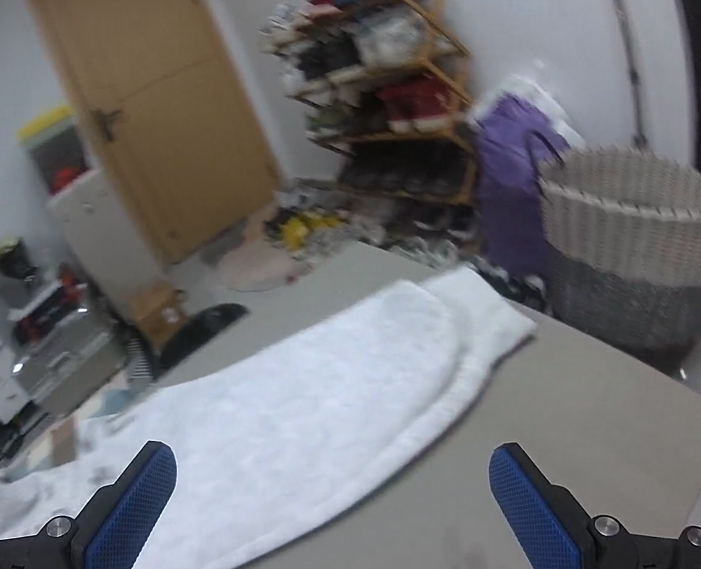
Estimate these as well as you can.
Question: Let me know the depth of point (289, 26). Answer in inches. Round it. Just the number.
Answer: 42

Question: Let me know whether point (514, 458) is farther from the camera than 2 inches. (Y/N)
Answer: Y

Question: quick q: point (107, 376) farther from cam than point (197, 460)? (Y/N)
Answer: Y

Question: Please identify which of point (449, 353) and point (424, 150) is nearest the camera.
Answer: point (449, 353)

Question: distance camera point (361, 156)
Answer in inches. Round it. Just the number.
Answer: 57

Question: What is the direct line distance between point (289, 26) and point (449, 353) in inches? Round it. Just the number.
Answer: 51

